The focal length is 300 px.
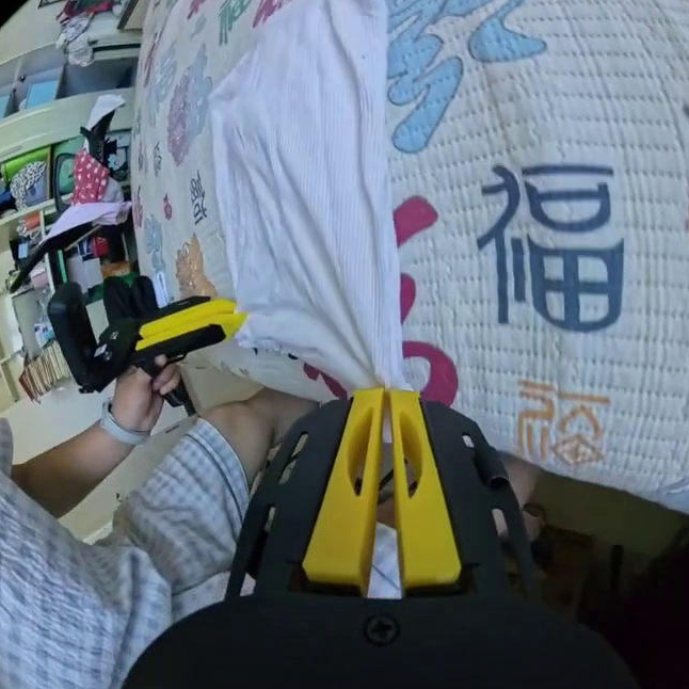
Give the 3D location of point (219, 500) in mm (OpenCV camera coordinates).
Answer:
(-184, 210, 367)

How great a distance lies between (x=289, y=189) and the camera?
0.693ft

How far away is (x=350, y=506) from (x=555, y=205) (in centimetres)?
14.0

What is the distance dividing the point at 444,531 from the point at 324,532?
0.029 m

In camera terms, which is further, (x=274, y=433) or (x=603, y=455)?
(x=274, y=433)

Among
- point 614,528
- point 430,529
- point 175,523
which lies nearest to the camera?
point 430,529

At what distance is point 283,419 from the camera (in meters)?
0.558

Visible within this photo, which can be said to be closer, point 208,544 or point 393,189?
point 393,189

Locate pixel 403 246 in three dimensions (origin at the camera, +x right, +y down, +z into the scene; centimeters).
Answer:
(3.3, -5.7, 16.8)

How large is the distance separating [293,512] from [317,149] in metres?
0.213

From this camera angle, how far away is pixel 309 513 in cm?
6.6

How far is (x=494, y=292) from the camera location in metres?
0.138

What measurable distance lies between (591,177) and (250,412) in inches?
21.26

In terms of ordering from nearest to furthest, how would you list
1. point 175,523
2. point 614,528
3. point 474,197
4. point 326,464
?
1. point 326,464
2. point 474,197
3. point 175,523
4. point 614,528

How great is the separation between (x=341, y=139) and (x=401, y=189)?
57 mm

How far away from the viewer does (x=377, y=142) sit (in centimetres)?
15.7

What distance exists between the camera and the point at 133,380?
29.7cm

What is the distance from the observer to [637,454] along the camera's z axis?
9.6 centimetres

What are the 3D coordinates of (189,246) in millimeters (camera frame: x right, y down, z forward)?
(-228, -148, 408)

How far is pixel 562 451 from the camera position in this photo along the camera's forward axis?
0.128m

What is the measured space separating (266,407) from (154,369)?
10.85 inches

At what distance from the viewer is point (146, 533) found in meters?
0.283

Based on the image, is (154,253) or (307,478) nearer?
(307,478)
